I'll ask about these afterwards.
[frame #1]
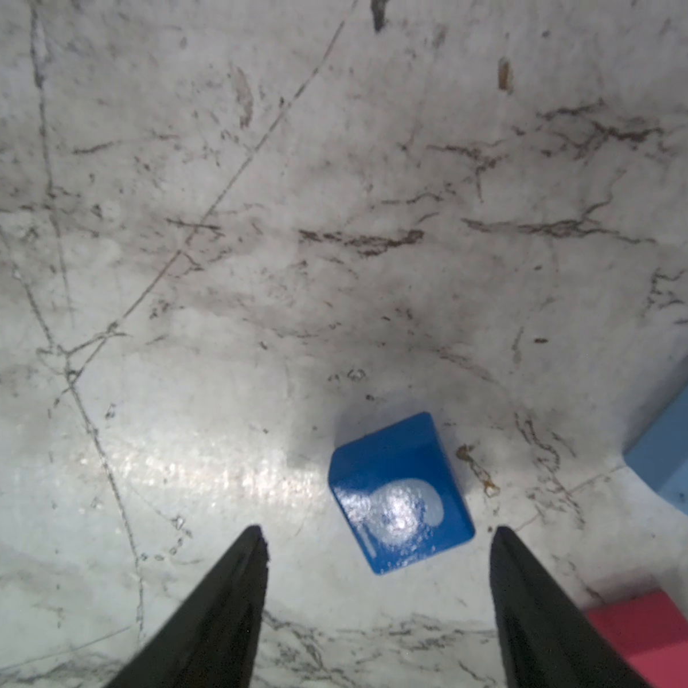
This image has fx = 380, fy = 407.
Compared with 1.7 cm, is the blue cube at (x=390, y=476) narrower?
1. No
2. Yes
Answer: 1
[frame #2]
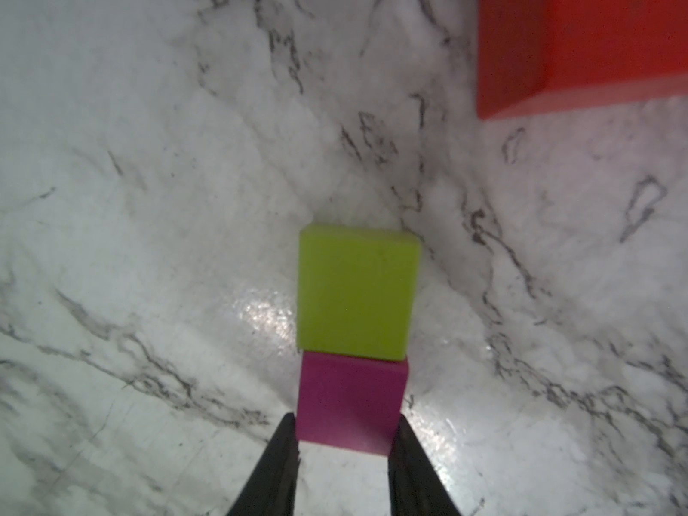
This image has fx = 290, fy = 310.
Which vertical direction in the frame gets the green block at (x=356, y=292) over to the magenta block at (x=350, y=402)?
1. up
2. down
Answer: 2
